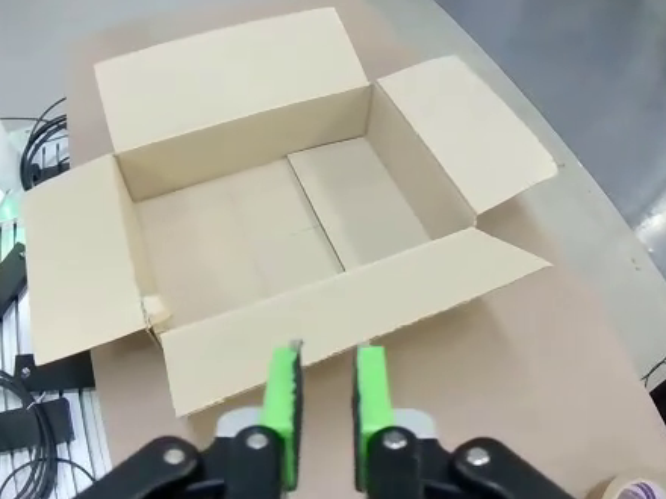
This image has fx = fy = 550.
depth from camera for the spot at pixel (50,21)
Measure in metres. Use a full sentence. -> The spot at pixel (50,21) is at a depth of 2.406 metres.
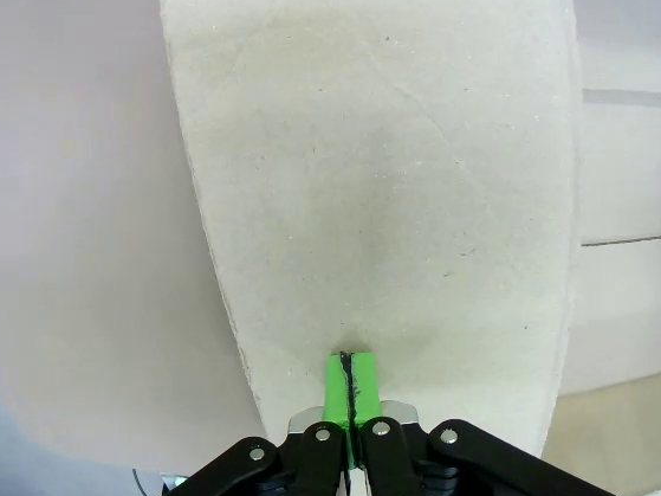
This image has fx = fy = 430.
depth from camera for the spot at pixel (200,435)
Measure in metres. Use a full sentence. -> The spot at pixel (200,435) is at a depth of 0.317 metres.
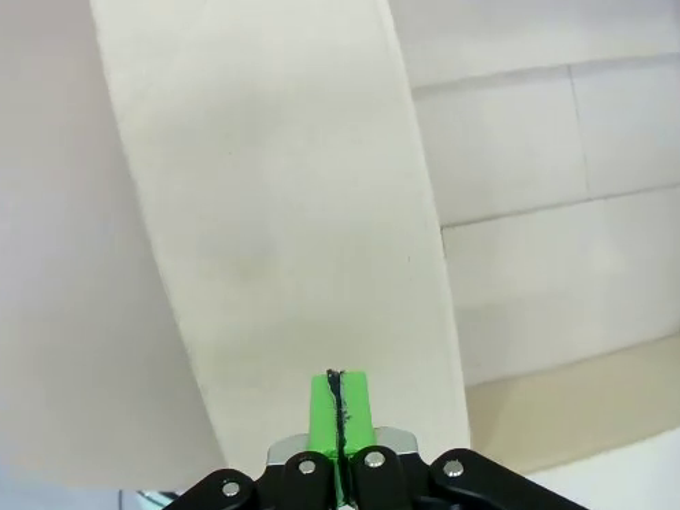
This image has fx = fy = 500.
depth from camera for the spot at pixel (421,32)
Measure in metres. Use a full sentence. -> The spot at pixel (421,32) is at a depth of 0.303 metres.
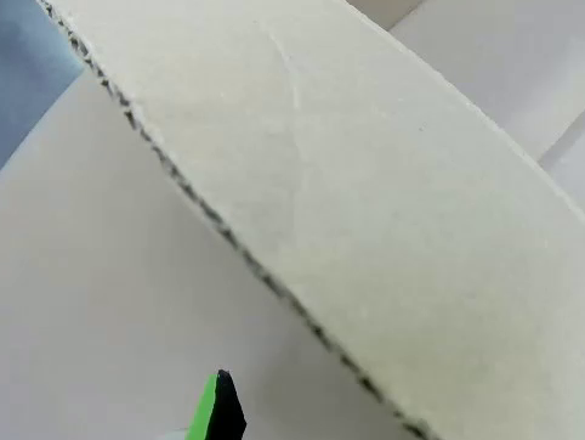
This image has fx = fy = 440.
depth from camera for the spot at pixel (12,404)
Measure in metres. Use a full sentence. -> The spot at pixel (12,404) is at a depth of 0.299 metres.
